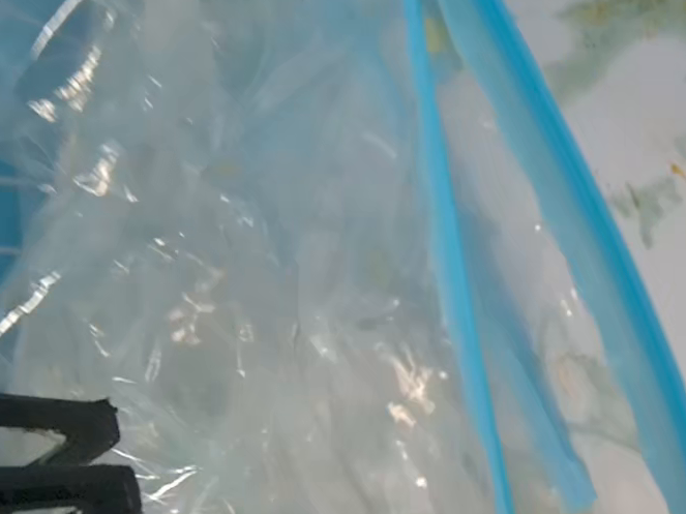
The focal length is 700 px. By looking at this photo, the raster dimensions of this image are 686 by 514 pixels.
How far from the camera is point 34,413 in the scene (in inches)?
10.66

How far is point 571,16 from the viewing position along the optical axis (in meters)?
0.22

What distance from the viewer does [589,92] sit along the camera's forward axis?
0.698 feet

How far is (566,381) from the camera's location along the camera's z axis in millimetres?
210

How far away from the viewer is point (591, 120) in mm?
211

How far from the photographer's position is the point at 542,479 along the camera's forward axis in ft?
0.70

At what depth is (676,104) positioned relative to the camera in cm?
19.0

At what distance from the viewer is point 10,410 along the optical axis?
269mm
